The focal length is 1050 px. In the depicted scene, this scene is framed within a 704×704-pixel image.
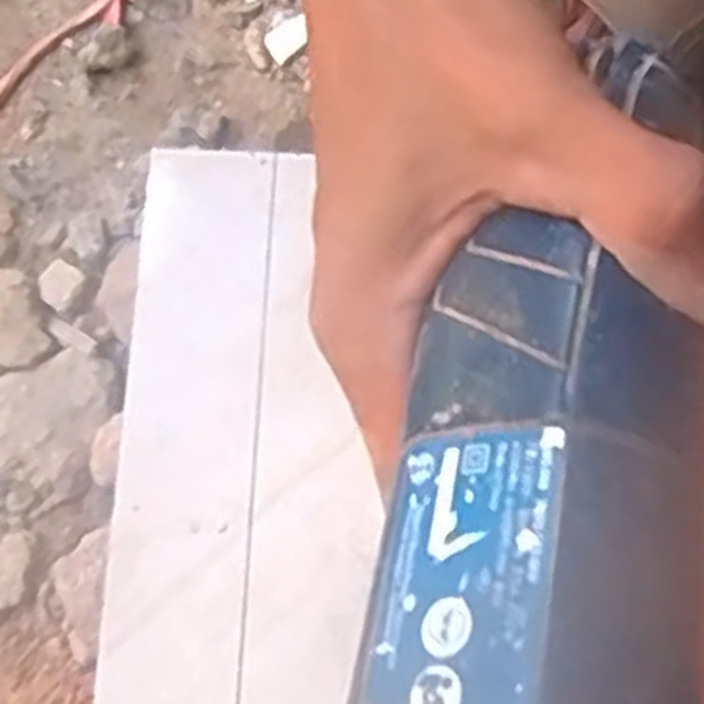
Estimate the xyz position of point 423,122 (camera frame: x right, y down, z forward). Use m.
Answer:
(0.015, -0.050, 0.225)

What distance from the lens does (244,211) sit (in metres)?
0.46

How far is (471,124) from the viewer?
21.6cm

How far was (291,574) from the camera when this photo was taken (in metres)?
0.43

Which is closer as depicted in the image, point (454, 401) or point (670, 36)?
point (454, 401)

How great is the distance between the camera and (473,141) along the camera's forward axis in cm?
21.7

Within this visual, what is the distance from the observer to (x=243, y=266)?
1.498ft

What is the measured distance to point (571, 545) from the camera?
0.18 meters

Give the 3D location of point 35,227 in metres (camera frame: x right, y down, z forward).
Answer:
(-0.170, -0.067, 0.561)

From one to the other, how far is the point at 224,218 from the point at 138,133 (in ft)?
0.47

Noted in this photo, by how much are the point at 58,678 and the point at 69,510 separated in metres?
0.08

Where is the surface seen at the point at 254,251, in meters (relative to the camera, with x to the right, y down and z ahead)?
(-0.043, -0.044, 0.458)

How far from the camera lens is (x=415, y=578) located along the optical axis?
0.643ft

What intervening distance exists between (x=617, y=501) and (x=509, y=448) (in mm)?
22

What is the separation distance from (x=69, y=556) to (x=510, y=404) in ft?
1.24

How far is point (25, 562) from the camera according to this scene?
0.53m

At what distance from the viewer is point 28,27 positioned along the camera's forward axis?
1.921 ft

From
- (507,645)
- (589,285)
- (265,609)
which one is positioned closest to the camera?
(507,645)

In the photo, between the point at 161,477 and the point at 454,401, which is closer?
the point at 454,401

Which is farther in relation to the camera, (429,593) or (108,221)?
(108,221)

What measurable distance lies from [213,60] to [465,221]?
0.39m

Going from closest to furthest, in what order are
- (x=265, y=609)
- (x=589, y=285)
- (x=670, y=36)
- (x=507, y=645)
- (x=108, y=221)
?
(x=507, y=645)
(x=589, y=285)
(x=265, y=609)
(x=670, y=36)
(x=108, y=221)

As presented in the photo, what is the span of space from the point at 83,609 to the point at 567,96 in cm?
39.8
